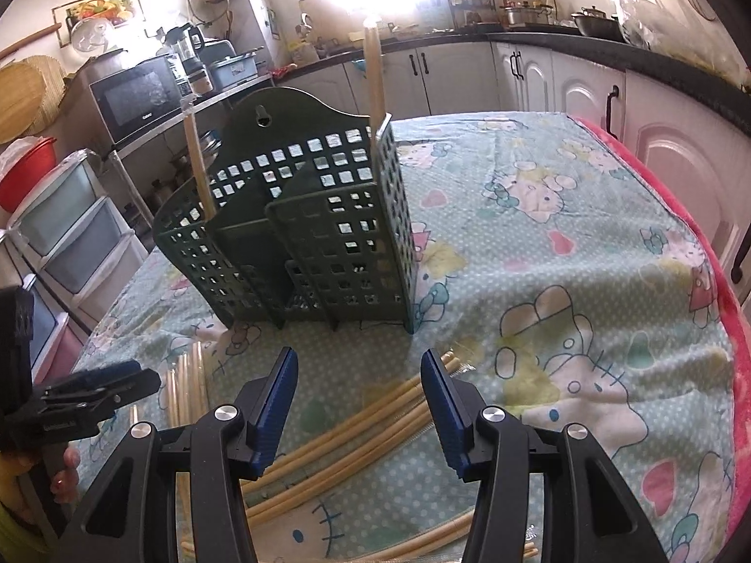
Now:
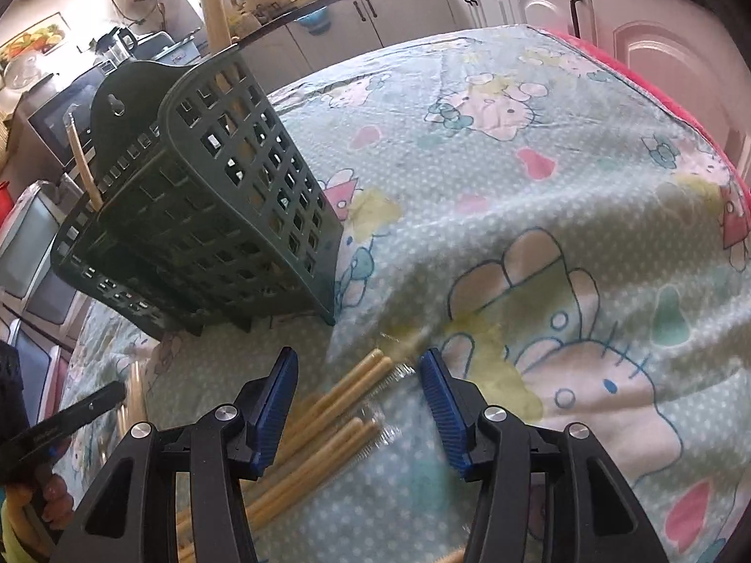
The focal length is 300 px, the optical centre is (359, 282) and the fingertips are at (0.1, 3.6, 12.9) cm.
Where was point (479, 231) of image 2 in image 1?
[522, 283]
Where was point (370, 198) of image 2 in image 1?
[442, 249]
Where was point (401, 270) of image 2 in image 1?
[470, 302]
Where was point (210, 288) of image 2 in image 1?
[325, 288]
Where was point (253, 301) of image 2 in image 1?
[355, 305]
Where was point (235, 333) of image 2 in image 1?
[324, 330]
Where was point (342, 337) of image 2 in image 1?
[425, 341]
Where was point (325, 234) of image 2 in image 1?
[413, 268]
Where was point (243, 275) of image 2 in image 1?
[362, 284]
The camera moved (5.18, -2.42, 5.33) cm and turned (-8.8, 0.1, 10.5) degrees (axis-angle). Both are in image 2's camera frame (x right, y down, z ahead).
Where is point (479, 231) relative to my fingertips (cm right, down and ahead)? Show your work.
In image 1: (522, 283)
Lens distortion: too large to triangulate
Depth by eye ≈ 12.6 cm
Right of the camera ≈ 5.4 cm
Down from the camera ≈ -2.3 cm
From the fingertips = (right, down, depth) − fingertips = (5.4, -2.3, 12.6) − (0.1, 3.6, 12.9) = (5.3, -5.9, -0.3) cm
Between the fingers? no
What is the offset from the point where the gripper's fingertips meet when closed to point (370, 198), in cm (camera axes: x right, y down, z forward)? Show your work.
In image 1: (442, 249)
Lens distortion: small
Without the rotation = (442, 249) rotated by (8.8, -0.1, -10.5) degrees = (432, 186)
Shift in x = 432 − 370 = 62 px
Pixels from centre = 432 − 359 = 73 px
Depth = (focal length × move right − pixels from centre × move ahead) / shift = (300 × 5.18 − 73 × 5.33) / 62 = (1554 − 389.09) / 62 = 1164.91 / 62 = 18.8 cm
Right of the camera ≈ 0.7 cm
Down from the camera ≈ -5.4 cm
From the fingertips = (right, down, depth) − fingertips = (0.7, -5.4, 18.8) − (0.1, 3.6, 12.9) = (0.6, -9.0, 5.9) cm
Between the fingers? no
